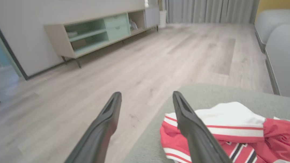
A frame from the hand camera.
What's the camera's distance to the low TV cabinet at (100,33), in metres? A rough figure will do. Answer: The low TV cabinet at (100,33) sits about 1.84 metres away.
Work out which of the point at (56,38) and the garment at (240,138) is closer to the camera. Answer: I'd say the garment at (240,138).
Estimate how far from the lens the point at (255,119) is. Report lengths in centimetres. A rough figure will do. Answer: 19 centimetres from the camera.
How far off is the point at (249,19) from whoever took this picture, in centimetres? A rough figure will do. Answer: Close to 272 centimetres.
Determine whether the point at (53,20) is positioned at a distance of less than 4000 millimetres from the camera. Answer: yes
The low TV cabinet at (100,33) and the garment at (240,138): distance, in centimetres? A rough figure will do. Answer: Estimated: 196 centimetres.
